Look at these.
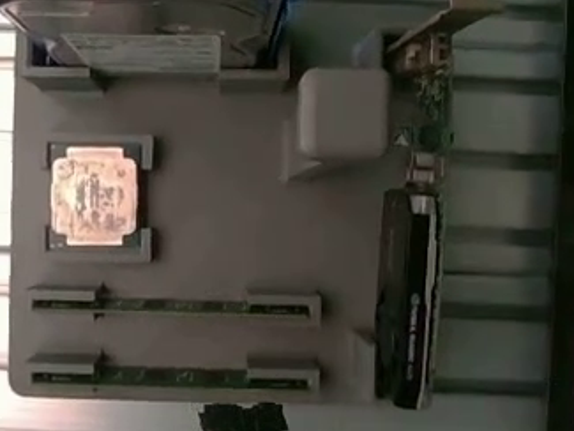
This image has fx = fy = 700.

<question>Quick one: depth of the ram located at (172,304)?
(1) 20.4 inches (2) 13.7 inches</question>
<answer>2</answer>
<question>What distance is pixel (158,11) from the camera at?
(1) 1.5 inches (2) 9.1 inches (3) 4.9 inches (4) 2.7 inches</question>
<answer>2</answer>
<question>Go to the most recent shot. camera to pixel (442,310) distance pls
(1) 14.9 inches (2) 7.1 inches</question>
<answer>1</answer>
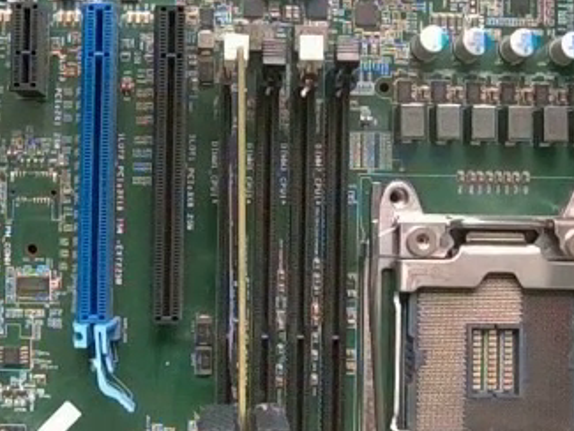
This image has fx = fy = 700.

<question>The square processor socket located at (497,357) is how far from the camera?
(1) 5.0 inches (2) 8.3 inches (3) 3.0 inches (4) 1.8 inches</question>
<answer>2</answer>
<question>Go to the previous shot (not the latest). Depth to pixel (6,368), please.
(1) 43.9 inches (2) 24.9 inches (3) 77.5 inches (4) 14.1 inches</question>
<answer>4</answer>
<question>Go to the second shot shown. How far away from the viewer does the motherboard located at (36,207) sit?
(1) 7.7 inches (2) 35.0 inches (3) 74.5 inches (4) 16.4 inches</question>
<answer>1</answer>
